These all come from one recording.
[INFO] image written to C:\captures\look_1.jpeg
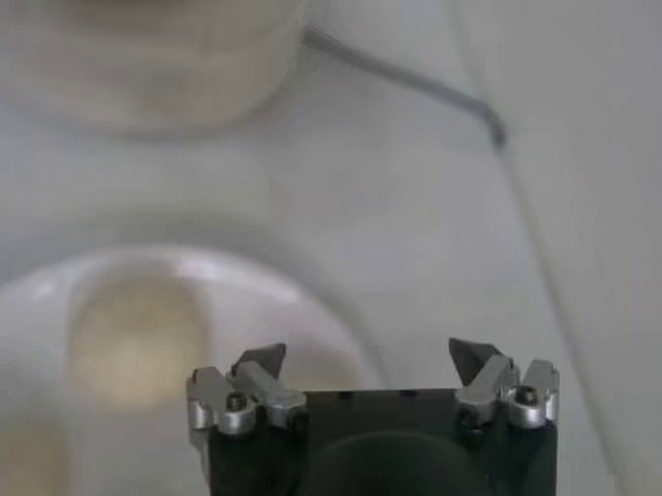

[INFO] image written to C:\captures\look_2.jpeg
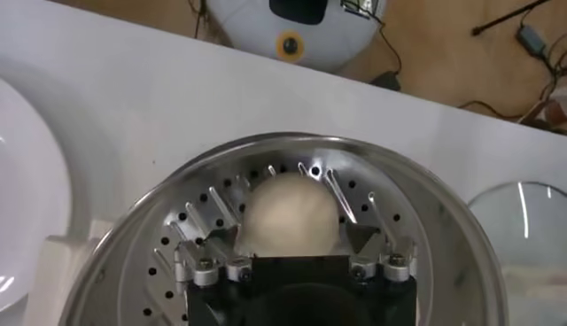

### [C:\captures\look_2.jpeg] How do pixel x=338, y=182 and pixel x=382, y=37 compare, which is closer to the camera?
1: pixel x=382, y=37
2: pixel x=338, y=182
2

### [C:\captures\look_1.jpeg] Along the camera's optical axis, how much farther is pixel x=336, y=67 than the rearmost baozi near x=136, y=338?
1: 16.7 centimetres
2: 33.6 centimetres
1

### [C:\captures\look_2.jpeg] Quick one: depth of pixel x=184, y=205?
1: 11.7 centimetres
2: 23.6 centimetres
2

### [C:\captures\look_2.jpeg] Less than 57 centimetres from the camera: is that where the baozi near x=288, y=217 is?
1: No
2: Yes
2

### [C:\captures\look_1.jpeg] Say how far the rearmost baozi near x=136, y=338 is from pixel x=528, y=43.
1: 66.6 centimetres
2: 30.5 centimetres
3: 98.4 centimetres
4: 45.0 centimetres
4

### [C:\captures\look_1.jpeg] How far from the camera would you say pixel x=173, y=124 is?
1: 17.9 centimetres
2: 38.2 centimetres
2

